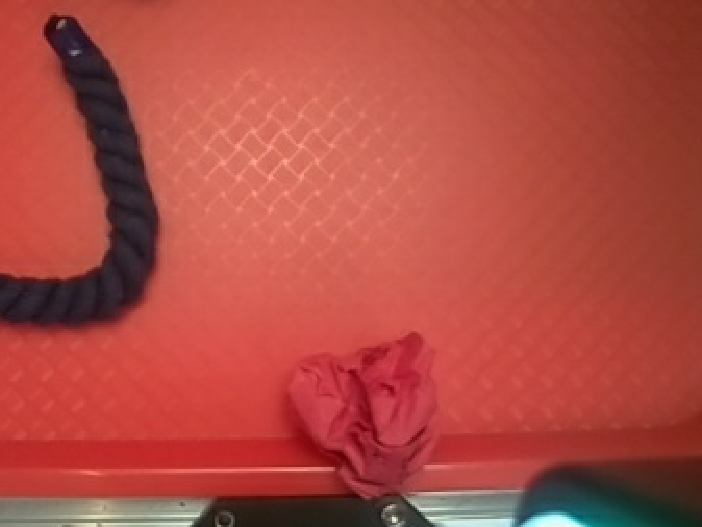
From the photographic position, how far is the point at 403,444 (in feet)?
0.675

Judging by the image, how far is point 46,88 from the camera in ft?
0.810

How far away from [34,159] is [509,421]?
0.199m

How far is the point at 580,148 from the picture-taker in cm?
27.0

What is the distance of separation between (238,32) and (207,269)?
8.9cm

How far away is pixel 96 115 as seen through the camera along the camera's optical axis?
23.4cm

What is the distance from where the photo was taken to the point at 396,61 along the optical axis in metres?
0.265

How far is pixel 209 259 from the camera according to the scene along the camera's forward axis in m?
0.248

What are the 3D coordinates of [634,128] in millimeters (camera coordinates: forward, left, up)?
(274, -107, 51)

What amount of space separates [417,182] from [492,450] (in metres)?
0.101

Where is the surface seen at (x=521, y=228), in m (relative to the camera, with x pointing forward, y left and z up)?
(0.264, -0.063, 0.013)

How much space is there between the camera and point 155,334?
242mm

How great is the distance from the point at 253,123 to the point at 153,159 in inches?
1.53

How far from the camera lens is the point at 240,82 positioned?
0.256 meters

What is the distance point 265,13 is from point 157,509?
0.615 feet

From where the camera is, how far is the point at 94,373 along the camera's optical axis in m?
0.238

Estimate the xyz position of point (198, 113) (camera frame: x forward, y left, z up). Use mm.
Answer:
(253, 55, 56)

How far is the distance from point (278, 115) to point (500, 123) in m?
0.083
